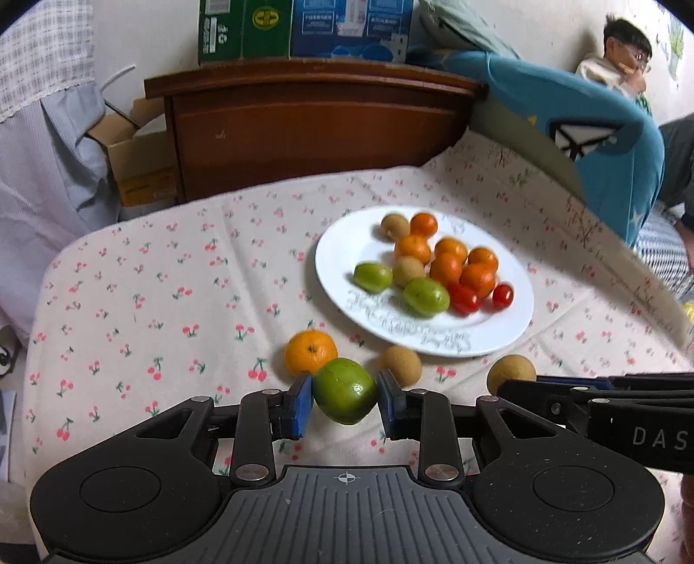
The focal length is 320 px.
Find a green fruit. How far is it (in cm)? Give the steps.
Location: (343, 388)
Endpoints: (323, 366), (365, 415)
Apparent size = √((365 − 323)² + (415 − 366)²) = 65 px
Real size ≈ 2.9 cm
Depth = focal length × real size / apparent size = 320 × 2.9 / 65 = 14.3 cm
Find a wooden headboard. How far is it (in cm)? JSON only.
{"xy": [266, 120], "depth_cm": 37.0}
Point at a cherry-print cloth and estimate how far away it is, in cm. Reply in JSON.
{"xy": [169, 306], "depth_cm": 23.9}
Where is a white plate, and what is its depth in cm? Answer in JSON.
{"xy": [350, 241], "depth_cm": 30.5}
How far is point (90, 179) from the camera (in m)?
0.398
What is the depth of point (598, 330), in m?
0.259
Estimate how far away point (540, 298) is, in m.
0.286
